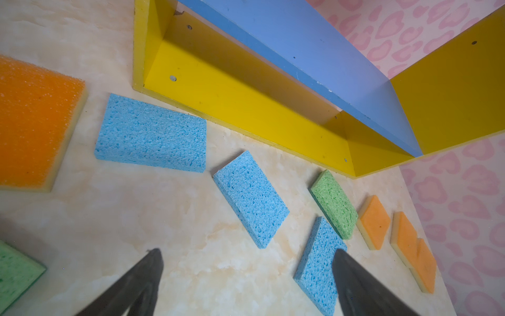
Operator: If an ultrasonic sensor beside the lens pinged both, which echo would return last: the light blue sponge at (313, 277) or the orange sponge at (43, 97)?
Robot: the light blue sponge
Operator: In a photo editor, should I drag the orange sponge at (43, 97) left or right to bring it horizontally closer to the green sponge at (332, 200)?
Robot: right
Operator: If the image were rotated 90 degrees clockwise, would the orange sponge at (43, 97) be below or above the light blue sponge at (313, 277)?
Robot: above
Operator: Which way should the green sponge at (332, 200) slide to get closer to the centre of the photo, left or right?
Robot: left
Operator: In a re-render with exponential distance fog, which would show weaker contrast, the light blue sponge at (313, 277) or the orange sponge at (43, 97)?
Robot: the light blue sponge
